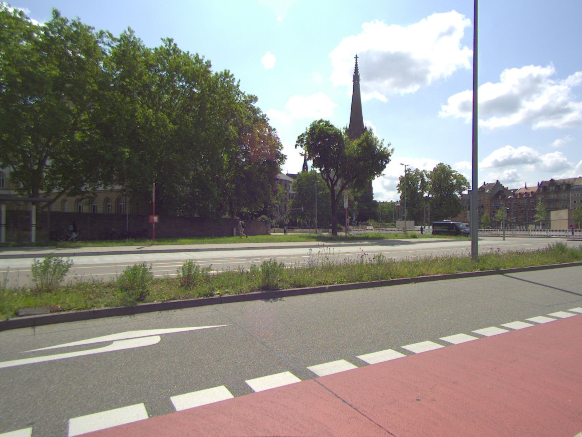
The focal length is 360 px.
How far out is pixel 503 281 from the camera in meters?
9.14

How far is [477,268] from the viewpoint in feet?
34.9

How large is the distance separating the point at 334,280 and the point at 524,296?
12.4ft

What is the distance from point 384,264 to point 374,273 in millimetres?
1137

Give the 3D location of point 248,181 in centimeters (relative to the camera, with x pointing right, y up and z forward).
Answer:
(-510, 419, 4251)

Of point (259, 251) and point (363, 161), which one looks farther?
point (363, 161)

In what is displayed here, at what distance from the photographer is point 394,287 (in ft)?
26.1

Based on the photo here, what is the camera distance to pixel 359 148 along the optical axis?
32.9m

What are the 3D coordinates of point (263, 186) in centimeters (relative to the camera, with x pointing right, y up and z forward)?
(-346, 376, 4462)

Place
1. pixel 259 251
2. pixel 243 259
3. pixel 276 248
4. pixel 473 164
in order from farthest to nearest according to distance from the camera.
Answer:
pixel 276 248 > pixel 259 251 > pixel 243 259 > pixel 473 164

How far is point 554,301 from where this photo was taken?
6.94 m

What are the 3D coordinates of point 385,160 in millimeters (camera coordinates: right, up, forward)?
(8670, 5180, 33533)

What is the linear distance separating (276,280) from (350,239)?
1993 cm

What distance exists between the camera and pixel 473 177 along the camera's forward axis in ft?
40.7

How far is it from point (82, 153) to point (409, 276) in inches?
1014

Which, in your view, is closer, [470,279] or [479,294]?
[479,294]

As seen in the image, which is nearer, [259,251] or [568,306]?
[568,306]

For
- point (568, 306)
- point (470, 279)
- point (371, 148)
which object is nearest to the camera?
point (568, 306)

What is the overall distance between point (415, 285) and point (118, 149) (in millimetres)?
24094

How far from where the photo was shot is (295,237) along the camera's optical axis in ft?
86.7

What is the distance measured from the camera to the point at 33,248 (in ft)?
53.5

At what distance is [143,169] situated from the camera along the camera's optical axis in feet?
90.4

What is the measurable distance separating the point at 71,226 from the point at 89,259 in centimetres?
1482
